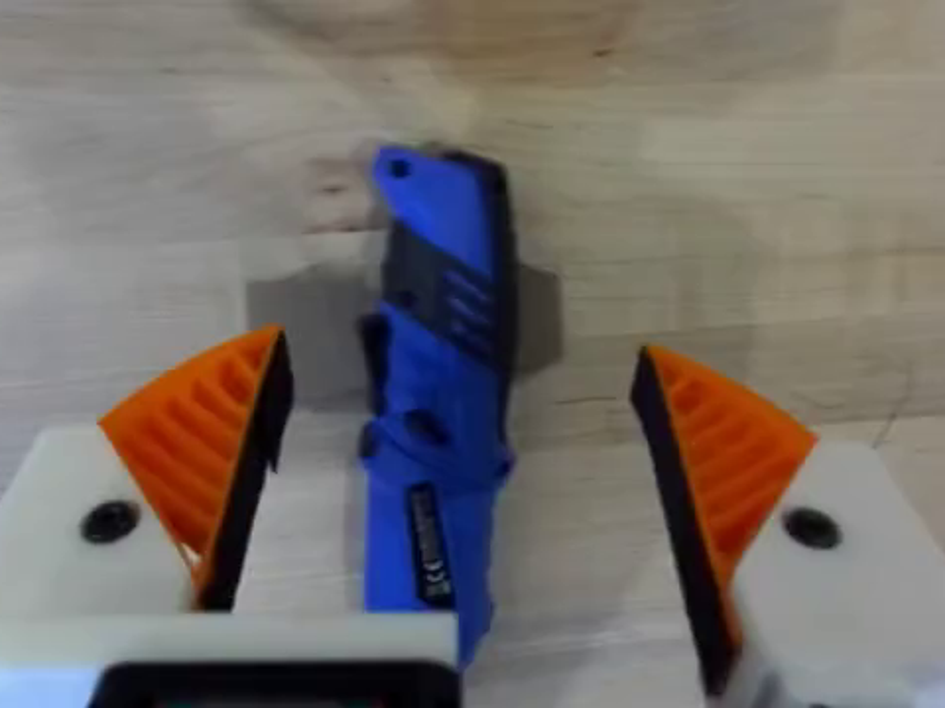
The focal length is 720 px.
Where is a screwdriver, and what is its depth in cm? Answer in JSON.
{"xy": [441, 433], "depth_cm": 24.6}
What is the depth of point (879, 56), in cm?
27.4
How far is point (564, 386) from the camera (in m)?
0.289
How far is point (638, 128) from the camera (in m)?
0.271
